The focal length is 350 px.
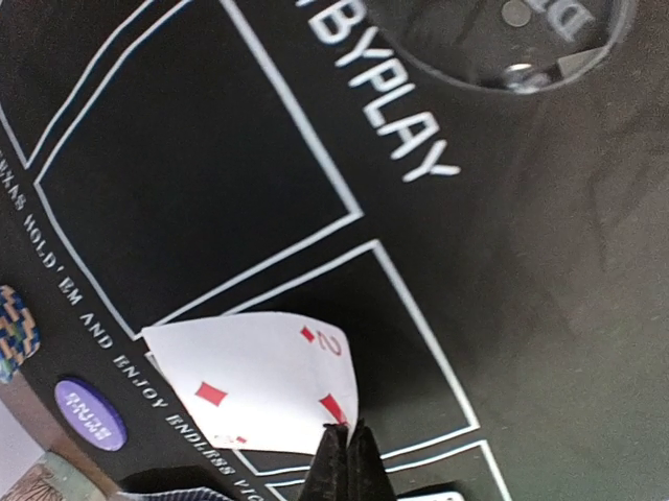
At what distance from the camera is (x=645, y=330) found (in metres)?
0.074

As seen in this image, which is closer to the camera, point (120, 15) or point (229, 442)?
point (120, 15)

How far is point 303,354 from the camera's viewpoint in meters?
0.094

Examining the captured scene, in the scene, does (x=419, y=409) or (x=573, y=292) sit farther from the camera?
(x=419, y=409)

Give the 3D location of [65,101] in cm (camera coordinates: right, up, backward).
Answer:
(-8.7, 5.0, -7.8)

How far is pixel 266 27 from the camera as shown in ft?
0.213

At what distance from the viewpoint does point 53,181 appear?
89mm

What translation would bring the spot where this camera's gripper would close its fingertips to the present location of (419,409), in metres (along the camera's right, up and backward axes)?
(0.022, 0.008, -0.004)

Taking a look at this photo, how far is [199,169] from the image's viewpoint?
0.265 ft

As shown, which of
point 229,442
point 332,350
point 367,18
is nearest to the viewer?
point 367,18

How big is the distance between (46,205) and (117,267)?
40mm

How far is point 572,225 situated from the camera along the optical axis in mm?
70

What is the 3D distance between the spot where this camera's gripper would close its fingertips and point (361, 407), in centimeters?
1.1

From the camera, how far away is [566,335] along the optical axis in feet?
0.265

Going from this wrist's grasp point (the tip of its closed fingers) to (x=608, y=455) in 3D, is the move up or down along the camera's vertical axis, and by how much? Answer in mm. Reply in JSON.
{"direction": "down", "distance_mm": 19}

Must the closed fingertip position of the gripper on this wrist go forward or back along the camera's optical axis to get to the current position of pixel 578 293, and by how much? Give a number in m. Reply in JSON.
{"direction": "back", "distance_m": 0.017}

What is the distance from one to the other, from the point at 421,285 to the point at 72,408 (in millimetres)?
187

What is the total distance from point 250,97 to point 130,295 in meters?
0.075

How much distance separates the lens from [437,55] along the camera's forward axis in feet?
0.200

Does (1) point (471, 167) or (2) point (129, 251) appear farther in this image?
(2) point (129, 251)

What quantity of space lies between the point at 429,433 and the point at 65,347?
0.157 m

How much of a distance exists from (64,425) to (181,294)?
6.34 inches

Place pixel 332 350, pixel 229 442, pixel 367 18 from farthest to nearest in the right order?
1. pixel 229 442
2. pixel 332 350
3. pixel 367 18

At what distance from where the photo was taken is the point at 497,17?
5.3cm

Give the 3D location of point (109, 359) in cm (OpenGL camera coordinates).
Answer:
(-9.6, -4.0, -11.8)

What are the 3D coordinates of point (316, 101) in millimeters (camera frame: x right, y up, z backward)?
(-6, 34, -70)

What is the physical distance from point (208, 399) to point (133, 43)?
0.378 ft
